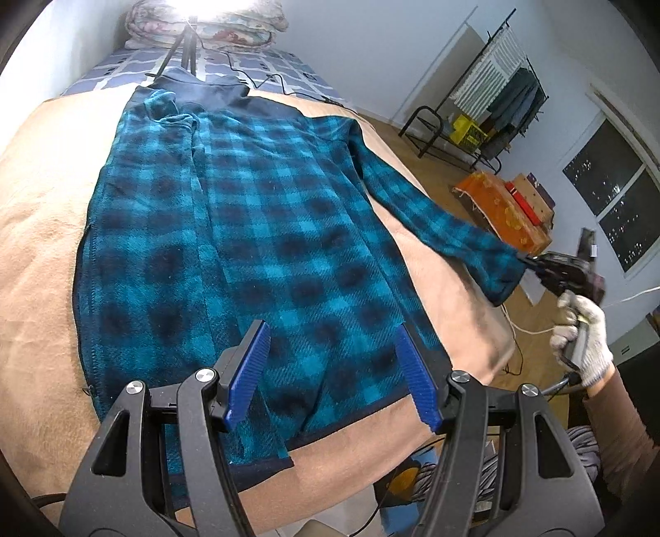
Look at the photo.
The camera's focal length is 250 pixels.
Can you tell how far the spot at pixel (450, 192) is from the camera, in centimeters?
179.9

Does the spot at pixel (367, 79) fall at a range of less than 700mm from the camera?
No

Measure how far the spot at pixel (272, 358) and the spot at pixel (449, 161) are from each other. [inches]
110.5

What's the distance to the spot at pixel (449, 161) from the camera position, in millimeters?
2382

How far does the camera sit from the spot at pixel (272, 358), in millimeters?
199

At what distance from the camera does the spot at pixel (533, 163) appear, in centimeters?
235.9

